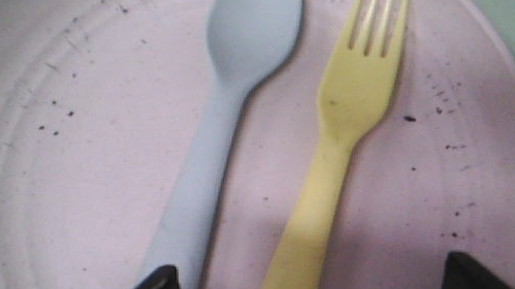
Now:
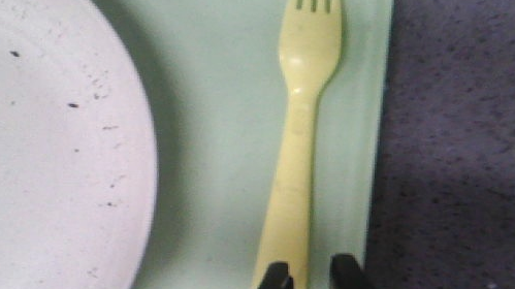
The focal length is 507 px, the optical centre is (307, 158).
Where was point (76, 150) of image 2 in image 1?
[414, 169]
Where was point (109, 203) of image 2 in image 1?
[454, 234]
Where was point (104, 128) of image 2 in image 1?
[448, 147]
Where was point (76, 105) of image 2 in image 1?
[414, 120]
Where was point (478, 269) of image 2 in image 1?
out of view
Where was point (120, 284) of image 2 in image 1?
out of view
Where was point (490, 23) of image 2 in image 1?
out of view
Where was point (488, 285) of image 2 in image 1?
out of view
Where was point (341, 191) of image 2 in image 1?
out of view
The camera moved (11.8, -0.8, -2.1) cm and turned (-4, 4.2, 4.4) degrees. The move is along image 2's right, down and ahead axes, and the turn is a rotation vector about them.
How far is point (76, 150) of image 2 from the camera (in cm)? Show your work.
In image 1: (414, 169)
Lens distortion: small
With the camera's turn undone = (414, 169) rotated by (4, -4.2, -4.4) degrees = (375, 127)
Parallax in x = 375 − 76 = 299 px
Pixels from centre = 375 − 307 = 68 px
Depth = (focal length × move right − pixels from centre × move ahead) / parallax = (507 × 11.8 − 68 × (-2.1)) / 299 = (5982.6 − (-142.8)) / 299 = 6125.4 / 299 = 20.5 cm
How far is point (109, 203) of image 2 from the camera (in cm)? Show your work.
In image 1: (454, 234)
Lens distortion: small
With the camera's turn undone = (454, 234) rotated by (4, -4.2, -4.4) degrees = (417, 187)
Parallax in x = 417 − 109 = 308 px
Pixels from centre = 417 − 307 = 110 px
Depth = (focal length × move right − pixels from centre × move ahead) / parallax = (507 × 11.8 − 110 × (-2.1)) / 308 = (5982.6 − (-231)) / 308 = 6213.6 / 308 = 20.2 cm
